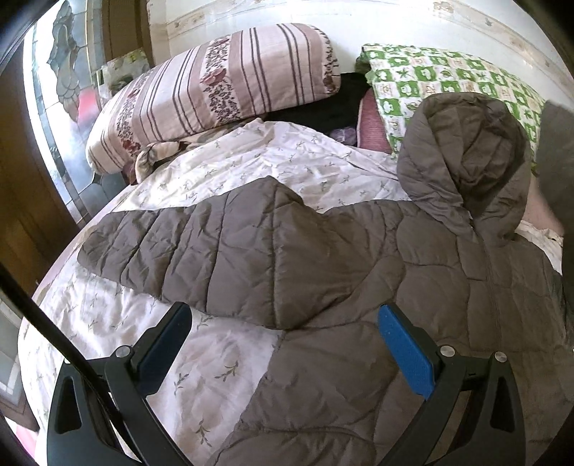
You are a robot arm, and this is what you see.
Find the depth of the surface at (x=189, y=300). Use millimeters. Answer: 207
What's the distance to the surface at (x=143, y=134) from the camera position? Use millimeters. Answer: 431
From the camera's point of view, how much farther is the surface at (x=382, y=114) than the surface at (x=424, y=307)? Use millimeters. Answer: 167
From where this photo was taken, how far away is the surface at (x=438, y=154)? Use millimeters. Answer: 258
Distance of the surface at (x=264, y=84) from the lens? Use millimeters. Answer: 387
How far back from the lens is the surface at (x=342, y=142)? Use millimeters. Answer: 486
